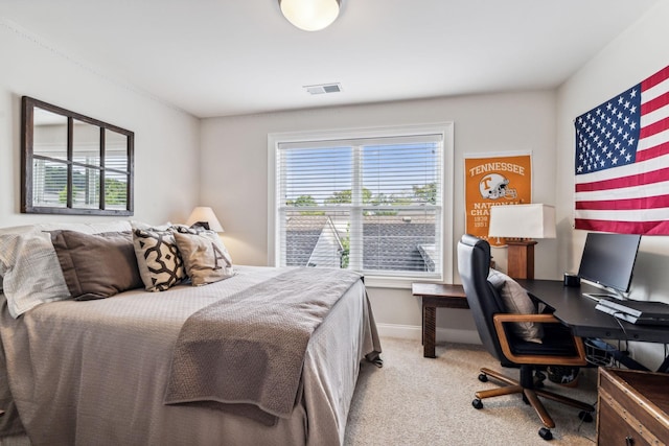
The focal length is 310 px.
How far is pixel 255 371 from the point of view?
4.10 ft

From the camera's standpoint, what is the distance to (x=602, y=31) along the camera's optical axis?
2.07 meters

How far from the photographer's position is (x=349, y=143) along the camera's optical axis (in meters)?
3.47

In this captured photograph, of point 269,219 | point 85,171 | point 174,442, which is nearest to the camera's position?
point 174,442

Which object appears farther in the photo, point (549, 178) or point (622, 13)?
point (549, 178)

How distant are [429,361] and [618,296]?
143 cm

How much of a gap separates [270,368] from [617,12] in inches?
108

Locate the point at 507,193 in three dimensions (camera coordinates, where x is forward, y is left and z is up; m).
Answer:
(3.05, -1.69, 0.29)

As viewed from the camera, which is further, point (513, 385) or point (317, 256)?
point (317, 256)

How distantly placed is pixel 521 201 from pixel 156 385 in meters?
3.21

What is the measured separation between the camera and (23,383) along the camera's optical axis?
1549mm

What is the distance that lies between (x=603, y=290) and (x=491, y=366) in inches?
39.8

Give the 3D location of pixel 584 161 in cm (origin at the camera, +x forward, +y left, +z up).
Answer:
(252, -202, 50)

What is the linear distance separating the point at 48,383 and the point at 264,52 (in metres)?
2.38

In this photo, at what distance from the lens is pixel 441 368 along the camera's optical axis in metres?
2.57

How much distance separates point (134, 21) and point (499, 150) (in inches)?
124

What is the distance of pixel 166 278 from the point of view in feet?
6.49

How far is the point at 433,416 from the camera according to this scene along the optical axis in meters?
1.93

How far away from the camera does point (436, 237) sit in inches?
130

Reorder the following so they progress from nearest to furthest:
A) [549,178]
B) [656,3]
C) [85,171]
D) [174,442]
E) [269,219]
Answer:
[174,442] < [656,3] < [85,171] < [549,178] < [269,219]

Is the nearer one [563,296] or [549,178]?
[563,296]

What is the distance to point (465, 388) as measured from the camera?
7.41 ft

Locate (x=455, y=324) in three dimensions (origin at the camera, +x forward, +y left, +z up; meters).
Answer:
(3.17, -1.22, -1.03)
